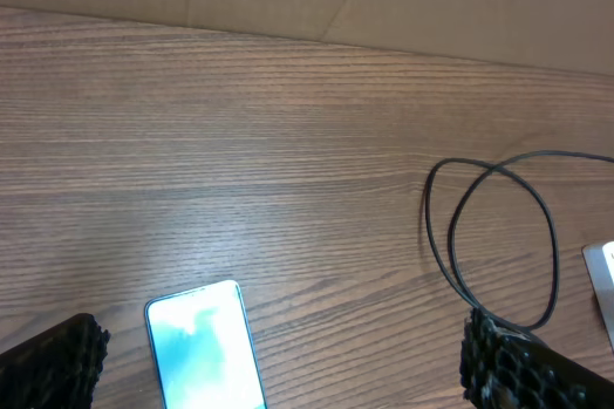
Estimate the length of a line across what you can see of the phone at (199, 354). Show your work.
Physical size ≈ 7.5 cm
Edges: (156, 364), (252, 343)
Apparent size = √((252 − 156)² + (364 − 343)²) = 98 px
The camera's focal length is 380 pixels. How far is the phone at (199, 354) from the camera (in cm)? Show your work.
Depth = focal length × physical size ÷ apparent size = 380 × 7.5 ÷ 98 = 29.1 cm
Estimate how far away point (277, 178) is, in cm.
36.4
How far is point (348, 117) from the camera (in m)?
0.410
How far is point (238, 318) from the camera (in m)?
0.312
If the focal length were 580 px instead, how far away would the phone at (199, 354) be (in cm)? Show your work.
Depth = focal length × physical size ÷ apparent size = 580 × 7.5 ÷ 98 = 44.4 cm
